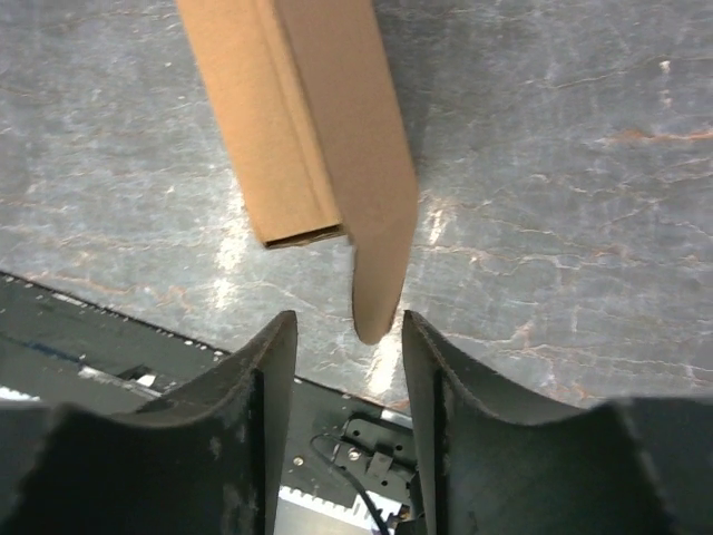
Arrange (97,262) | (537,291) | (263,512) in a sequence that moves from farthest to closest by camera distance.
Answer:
(97,262), (537,291), (263,512)

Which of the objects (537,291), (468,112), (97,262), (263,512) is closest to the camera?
(263,512)

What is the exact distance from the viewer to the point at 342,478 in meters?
0.41

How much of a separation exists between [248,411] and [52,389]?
1.470 feet

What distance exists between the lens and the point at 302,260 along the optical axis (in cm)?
36.4

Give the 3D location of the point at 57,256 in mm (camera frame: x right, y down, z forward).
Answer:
(-267, -10, 387)

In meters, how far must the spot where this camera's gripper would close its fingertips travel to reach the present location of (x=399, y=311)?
0.22

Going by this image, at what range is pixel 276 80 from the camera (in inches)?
6.05

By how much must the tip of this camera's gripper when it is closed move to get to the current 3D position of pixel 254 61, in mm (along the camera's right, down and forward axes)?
(-33, -91, 4)

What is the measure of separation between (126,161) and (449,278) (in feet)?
0.93

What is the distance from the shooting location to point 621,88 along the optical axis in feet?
1.01

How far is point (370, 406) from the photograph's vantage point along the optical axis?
39.0 centimetres

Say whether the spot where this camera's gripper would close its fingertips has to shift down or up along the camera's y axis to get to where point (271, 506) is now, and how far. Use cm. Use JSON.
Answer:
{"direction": "down", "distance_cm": 3.5}

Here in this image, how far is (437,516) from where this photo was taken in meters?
0.08

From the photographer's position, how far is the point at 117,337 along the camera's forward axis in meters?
0.40

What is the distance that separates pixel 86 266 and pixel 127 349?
8.3 cm

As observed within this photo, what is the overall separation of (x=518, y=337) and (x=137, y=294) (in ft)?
1.09

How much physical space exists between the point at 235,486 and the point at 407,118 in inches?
12.01

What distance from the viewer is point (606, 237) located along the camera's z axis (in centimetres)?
33.4

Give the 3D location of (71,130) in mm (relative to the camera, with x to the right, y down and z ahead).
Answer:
(-235, -114, 358)

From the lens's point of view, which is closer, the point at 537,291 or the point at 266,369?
the point at 266,369

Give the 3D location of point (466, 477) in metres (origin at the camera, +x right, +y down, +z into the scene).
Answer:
(0.016, 0.030, 0.062)

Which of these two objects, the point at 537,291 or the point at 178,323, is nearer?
the point at 537,291

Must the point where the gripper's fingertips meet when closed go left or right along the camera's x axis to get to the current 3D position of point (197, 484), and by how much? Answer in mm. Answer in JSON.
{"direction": "left", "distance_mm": 18}

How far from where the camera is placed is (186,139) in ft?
1.15

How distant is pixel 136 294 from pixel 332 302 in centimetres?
17.8

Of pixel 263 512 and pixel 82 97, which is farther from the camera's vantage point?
pixel 82 97
